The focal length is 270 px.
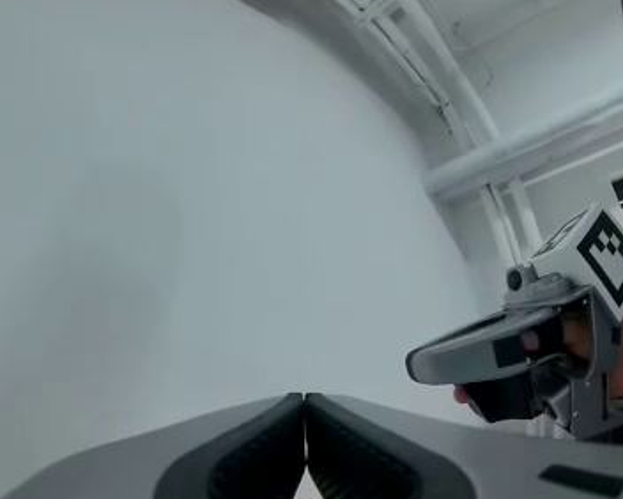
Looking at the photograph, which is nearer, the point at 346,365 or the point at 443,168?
the point at 346,365

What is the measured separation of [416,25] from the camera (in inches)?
54.07

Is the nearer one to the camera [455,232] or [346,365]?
[346,365]

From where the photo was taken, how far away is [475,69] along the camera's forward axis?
1752 millimetres

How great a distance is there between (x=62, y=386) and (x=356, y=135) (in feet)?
4.07

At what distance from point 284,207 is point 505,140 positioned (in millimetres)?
1429

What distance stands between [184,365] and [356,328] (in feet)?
1.62

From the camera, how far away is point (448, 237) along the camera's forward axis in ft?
5.12

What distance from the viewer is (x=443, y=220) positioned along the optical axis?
1590mm

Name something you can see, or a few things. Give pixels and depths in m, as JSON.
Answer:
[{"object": "plain pale wall", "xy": [87, 172], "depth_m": 0.383}]

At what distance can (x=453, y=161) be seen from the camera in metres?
1.53

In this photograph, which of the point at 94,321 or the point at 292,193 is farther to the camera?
the point at 292,193

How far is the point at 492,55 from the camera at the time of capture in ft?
5.45

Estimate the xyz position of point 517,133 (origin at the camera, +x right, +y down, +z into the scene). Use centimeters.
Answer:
(118.1, -67.3, 127.2)

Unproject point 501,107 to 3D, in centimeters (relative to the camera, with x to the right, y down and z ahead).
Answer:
(140.9, -106.5, 164.1)

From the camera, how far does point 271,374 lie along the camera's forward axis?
0.52m

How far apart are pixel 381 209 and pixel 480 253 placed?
1.19 meters

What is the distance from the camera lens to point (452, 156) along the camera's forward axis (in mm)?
1816
